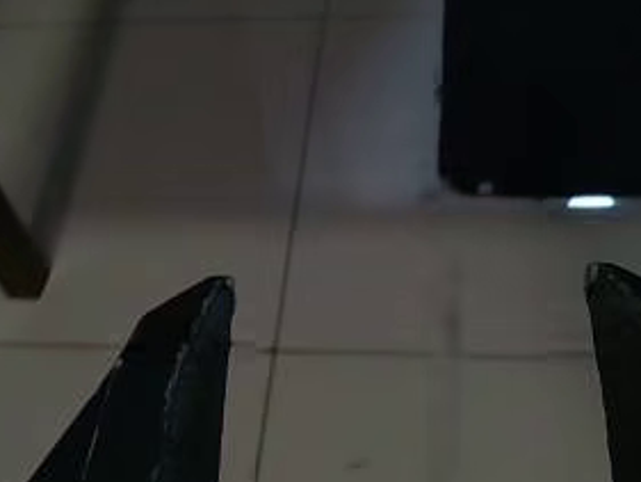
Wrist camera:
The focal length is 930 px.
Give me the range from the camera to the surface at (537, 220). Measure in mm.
about 1016 millimeters
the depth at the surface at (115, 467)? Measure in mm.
about 79 millimeters
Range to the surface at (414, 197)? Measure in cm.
about 105.4 centimeters
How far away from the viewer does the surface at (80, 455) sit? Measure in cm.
about 8.1 centimeters
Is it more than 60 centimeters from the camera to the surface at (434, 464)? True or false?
true
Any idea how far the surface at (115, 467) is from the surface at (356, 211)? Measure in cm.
about 97.7 centimeters
